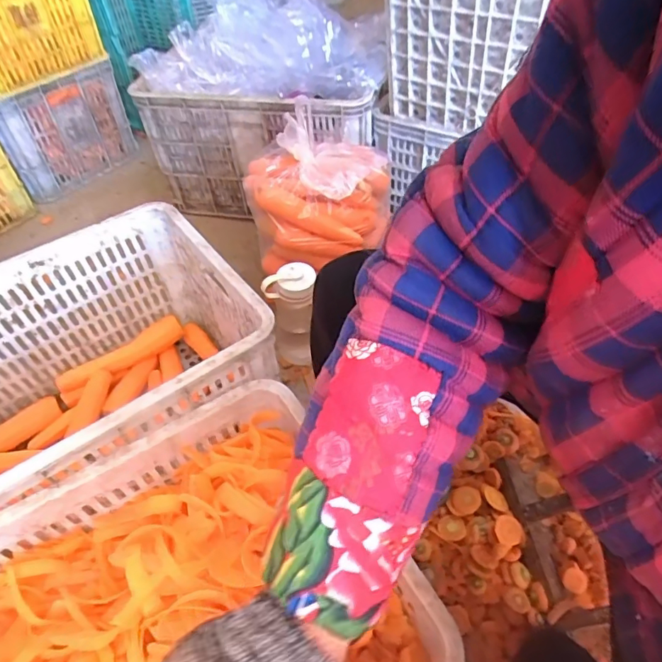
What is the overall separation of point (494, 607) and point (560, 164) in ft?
2.032

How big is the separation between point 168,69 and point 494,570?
1086 mm

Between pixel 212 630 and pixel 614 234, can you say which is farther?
pixel 212 630

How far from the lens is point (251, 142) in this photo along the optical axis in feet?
3.365

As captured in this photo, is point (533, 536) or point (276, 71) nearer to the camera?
point (533, 536)

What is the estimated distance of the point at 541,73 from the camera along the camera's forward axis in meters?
0.201

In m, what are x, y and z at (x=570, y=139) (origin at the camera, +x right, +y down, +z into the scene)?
(0.101, -0.081, 0.201)

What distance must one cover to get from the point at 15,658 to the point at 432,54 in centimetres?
98.7

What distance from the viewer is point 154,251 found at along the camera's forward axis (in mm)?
792

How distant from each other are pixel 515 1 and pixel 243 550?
2.696 ft

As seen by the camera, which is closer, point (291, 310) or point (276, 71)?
point (291, 310)

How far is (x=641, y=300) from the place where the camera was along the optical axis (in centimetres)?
18.2

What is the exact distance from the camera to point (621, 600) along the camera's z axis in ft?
0.959

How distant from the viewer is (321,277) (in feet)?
1.567

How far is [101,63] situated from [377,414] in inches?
52.11

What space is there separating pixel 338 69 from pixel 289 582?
0.922 m

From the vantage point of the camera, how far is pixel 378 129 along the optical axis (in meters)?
1.005

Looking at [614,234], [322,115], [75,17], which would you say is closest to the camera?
[614,234]

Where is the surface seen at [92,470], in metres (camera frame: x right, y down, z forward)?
(-0.246, 0.144, 0.492)

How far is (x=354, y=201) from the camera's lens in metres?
0.823

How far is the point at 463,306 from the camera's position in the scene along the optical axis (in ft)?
0.862

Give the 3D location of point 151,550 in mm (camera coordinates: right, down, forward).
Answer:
(-180, 219, 477)

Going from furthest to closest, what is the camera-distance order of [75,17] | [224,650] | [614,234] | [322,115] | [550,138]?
[75,17] → [322,115] → [224,650] → [550,138] → [614,234]
